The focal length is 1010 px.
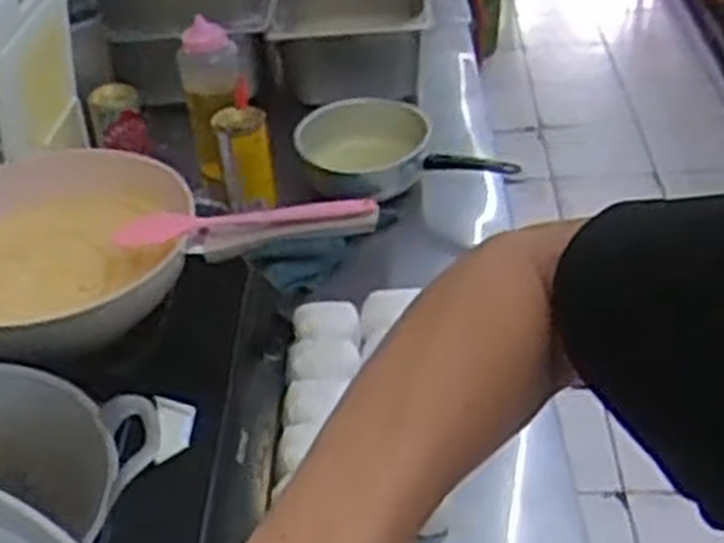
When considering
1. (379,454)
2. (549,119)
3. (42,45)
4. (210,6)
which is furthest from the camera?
(549,119)

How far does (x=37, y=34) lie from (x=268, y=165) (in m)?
0.336

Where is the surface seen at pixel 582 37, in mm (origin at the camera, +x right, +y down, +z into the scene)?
(614, -652, 2857)

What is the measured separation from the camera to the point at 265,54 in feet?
4.774

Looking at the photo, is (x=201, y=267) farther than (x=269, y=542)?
Yes

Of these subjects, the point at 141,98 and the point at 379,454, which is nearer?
the point at 379,454

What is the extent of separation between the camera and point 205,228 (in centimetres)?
97.7

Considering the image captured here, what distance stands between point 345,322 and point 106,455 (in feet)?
1.258

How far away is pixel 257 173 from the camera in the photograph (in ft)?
4.400

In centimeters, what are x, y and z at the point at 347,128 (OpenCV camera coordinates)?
(-2.0, -19.6, 139.1)

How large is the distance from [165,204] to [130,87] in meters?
0.415

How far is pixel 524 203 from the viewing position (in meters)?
1.891

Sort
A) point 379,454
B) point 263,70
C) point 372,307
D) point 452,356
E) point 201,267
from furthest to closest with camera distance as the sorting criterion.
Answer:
point 263,70, point 372,307, point 201,267, point 452,356, point 379,454

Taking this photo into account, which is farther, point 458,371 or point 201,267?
point 201,267

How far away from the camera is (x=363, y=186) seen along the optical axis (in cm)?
136.2

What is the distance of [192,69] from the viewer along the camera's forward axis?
4.505 ft

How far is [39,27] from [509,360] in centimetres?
101.8

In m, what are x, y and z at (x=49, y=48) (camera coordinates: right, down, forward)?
(-0.406, -0.290, 1.304)

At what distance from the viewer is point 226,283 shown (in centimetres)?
102.1

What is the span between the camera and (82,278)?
103.4cm

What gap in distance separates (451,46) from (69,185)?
3.008 ft

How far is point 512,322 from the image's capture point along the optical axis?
44.8 cm

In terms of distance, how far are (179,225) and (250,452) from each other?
236 millimetres
